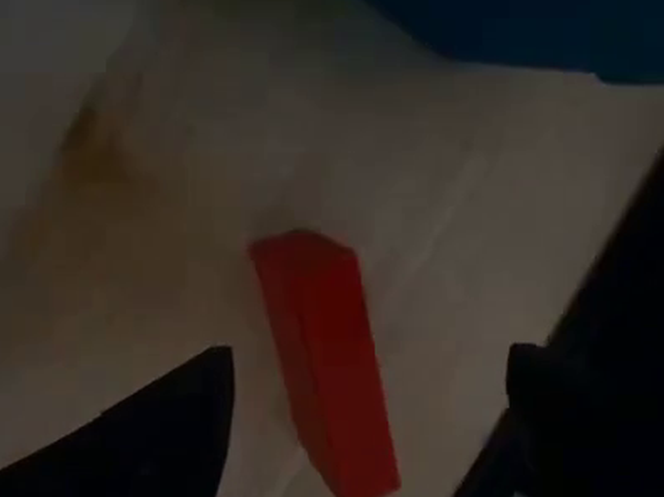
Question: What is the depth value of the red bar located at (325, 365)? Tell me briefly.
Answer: Roughly 11.7 cm from the viewpoint.

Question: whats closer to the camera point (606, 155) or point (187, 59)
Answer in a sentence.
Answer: That would be point (187, 59).

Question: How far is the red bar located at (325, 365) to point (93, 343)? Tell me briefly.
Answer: Around 5.5 cm.

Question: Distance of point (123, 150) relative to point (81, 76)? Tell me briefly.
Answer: Roughly 1.7 cm.

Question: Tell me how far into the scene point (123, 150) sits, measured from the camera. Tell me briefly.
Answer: 11.8 cm from the camera.

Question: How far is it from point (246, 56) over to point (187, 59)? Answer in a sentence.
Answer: They're about 1.3 cm apart.

